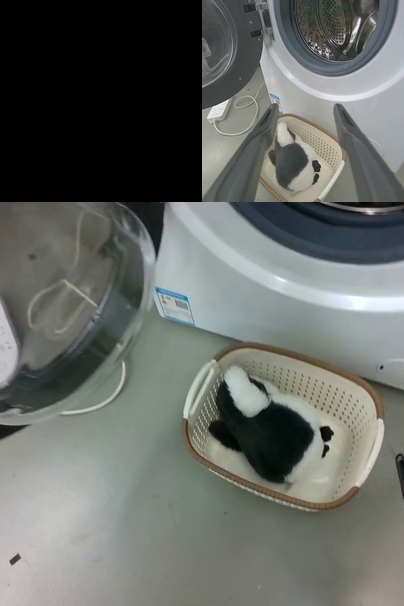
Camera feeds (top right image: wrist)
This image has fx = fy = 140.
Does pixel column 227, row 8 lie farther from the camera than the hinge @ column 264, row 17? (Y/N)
N
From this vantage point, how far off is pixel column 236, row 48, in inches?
17.1in
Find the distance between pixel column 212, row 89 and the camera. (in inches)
18.4in
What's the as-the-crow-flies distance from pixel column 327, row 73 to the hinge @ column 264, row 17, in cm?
28.3cm
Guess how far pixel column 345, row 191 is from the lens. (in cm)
46.0cm
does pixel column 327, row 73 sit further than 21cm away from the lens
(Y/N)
Y
